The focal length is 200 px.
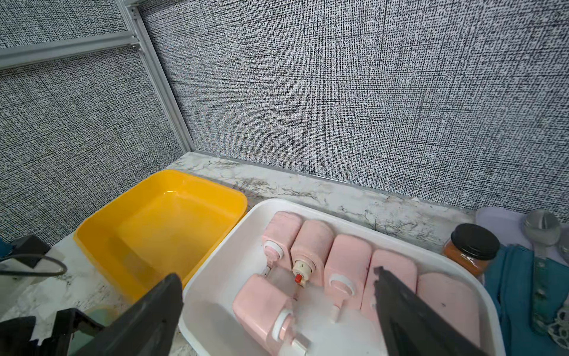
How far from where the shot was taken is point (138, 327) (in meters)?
0.069

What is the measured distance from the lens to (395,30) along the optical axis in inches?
14.17

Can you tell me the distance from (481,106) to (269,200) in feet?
1.373

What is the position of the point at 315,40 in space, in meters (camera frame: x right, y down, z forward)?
(0.085, -0.270, 0.436)

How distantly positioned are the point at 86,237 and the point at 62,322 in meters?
0.323

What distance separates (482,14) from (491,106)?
0.138 m

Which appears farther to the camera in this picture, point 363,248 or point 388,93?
point 388,93

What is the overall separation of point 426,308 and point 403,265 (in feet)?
0.780

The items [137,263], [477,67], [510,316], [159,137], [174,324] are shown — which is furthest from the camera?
[159,137]

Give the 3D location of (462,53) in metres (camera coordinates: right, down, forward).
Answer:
(0.310, -0.185, 0.332)

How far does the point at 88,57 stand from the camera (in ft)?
1.925

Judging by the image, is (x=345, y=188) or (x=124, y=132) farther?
(x=124, y=132)

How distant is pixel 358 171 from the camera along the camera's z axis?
1.751ft

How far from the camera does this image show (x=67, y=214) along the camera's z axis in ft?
2.023

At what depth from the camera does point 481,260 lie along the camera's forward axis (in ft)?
0.806

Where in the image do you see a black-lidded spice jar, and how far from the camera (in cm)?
(471,246), 24.6 cm

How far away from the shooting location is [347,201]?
19.13 inches

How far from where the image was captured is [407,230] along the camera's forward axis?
397 millimetres
